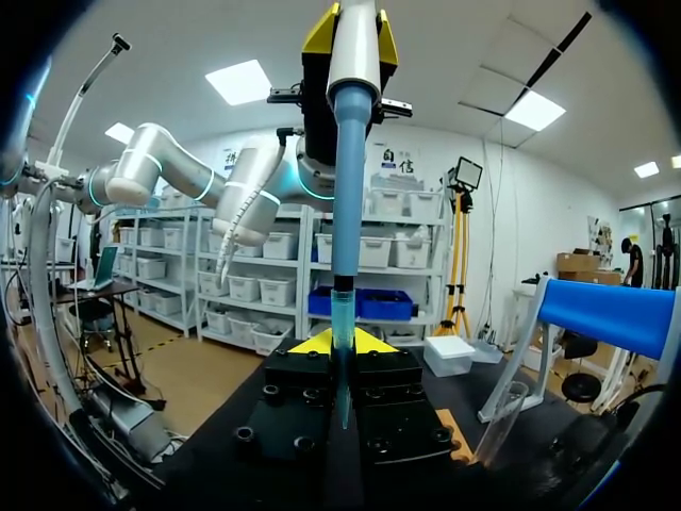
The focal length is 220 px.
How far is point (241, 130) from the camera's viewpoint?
2537 mm

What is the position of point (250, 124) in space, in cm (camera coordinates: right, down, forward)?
(-122.6, -161.7, 240.4)

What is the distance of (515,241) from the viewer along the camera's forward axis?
2.207 metres

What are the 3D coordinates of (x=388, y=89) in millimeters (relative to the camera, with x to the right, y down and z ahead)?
(425, -1542, 1756)

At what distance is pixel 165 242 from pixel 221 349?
1.365m

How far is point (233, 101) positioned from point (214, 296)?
2084 millimetres

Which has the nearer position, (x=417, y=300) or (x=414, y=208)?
(x=414, y=208)

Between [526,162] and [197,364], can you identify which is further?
[526,162]

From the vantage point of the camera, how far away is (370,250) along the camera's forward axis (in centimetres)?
172.3

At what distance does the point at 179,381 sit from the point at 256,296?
1.117 meters

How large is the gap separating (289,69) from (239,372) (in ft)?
8.753

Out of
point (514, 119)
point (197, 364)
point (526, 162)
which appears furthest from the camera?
point (526, 162)

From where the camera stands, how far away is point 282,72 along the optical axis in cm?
154.1

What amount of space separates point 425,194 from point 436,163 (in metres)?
0.848

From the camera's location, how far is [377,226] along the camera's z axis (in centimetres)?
216.5

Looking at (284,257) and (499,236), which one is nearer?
(284,257)

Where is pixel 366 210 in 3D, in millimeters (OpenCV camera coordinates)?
(192, -345, 1989)

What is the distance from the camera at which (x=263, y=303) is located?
1911 mm

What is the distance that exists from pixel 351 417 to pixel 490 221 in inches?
104.05

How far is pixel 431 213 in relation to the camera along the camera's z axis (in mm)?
1776

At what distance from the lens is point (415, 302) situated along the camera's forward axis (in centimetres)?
226.0

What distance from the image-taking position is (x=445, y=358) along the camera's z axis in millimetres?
451

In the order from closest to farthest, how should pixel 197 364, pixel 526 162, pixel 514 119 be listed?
pixel 197 364, pixel 514 119, pixel 526 162
